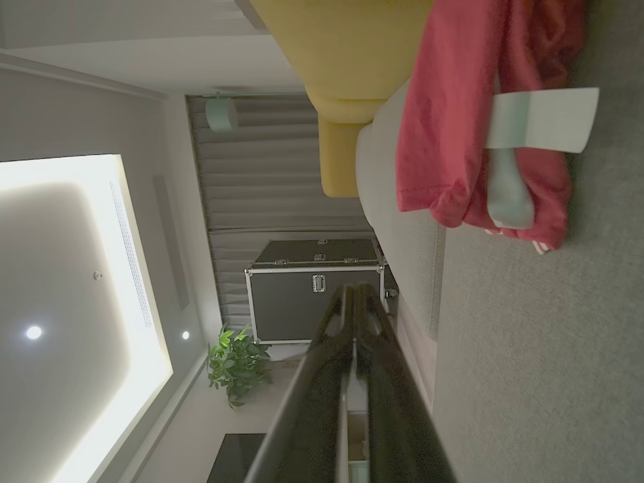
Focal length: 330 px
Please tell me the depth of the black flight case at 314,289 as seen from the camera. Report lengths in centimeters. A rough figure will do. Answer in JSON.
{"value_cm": 283}

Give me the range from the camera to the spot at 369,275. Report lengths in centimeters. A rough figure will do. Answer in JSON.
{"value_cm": 270}

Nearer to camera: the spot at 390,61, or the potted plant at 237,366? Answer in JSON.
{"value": "spot at 390,61"}

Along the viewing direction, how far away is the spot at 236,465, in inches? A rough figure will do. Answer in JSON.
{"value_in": 101}

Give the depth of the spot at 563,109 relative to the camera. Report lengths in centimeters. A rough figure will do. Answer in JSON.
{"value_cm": 13}

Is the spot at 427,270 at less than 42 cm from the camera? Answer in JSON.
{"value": false}

